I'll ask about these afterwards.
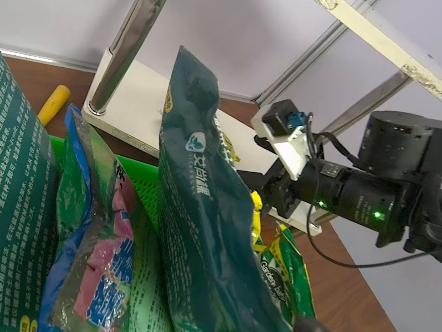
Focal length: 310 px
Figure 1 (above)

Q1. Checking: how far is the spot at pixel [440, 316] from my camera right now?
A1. 0.729 meters

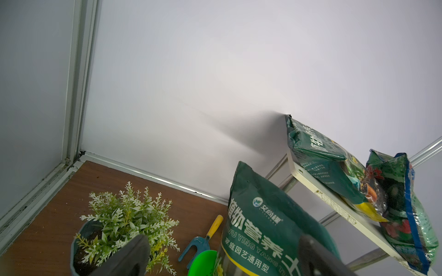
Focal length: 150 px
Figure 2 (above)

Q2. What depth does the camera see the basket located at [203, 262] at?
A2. 0.362 meters

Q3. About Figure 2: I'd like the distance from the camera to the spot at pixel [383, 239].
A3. 0.363 meters

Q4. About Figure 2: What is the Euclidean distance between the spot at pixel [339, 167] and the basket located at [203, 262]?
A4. 0.364 meters

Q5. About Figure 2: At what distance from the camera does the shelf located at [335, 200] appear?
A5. 0.364 meters

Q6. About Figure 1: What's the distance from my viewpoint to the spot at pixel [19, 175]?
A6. 0.187 meters

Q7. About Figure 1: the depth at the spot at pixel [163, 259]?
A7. 0.294 meters

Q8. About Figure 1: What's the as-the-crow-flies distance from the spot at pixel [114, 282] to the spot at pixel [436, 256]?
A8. 0.318 meters

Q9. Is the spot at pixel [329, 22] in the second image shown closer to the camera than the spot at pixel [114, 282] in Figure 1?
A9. No

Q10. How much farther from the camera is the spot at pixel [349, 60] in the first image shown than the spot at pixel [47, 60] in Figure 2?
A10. 0.542 meters

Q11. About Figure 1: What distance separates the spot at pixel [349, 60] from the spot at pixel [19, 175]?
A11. 0.820 meters

